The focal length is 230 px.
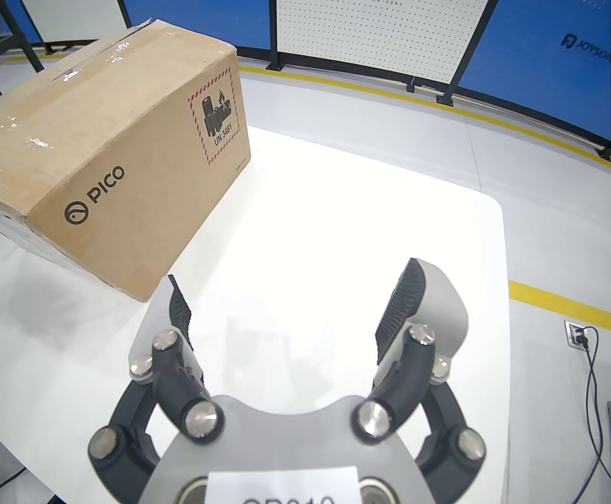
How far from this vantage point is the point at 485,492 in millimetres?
201

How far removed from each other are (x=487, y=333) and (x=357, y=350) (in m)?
0.169

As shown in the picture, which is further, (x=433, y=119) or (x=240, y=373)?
(x=433, y=119)

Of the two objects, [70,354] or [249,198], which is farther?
[249,198]

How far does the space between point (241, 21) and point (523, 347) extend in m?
2.861

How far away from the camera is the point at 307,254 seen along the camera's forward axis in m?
0.330

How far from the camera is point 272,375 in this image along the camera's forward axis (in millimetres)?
255

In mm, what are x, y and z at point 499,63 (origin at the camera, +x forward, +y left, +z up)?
(1499, -1500, 1414)

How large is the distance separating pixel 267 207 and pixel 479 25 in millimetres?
2241

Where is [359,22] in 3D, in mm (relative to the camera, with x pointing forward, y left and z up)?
(1595, -474, 1742)

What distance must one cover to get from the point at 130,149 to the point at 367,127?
168.7 cm

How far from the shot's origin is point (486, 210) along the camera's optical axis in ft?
1.242

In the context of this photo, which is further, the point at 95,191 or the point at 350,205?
the point at 350,205

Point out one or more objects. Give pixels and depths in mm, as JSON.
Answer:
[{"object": "box", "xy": [110, 143], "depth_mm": 185}]

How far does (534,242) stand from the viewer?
1116 mm

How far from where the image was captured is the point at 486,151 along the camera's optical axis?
1493 mm

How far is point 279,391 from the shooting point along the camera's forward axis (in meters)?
0.248

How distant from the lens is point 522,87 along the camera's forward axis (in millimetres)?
1555
